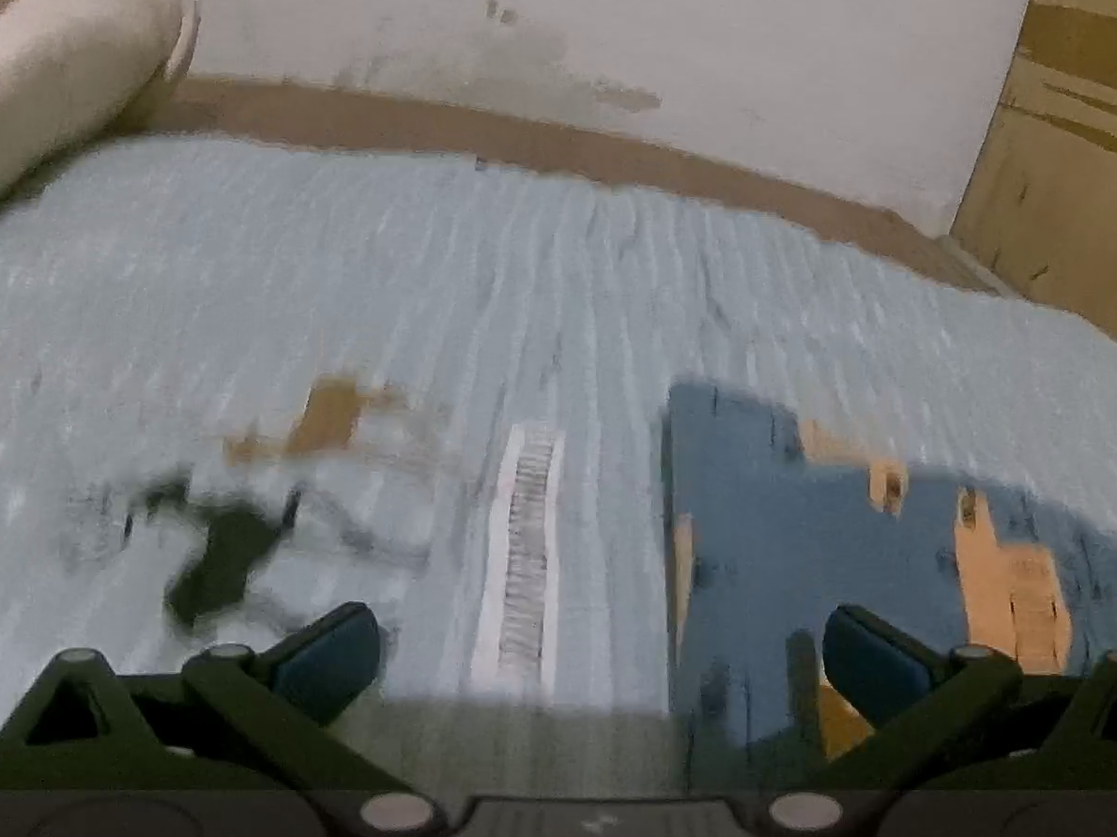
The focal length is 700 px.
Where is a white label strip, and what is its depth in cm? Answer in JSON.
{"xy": [520, 598], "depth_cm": 20.2}
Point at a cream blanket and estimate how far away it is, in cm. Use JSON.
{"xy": [87, 22], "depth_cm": 42.8}
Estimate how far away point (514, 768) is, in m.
0.154
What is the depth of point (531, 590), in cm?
20.6
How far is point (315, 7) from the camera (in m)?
1.230
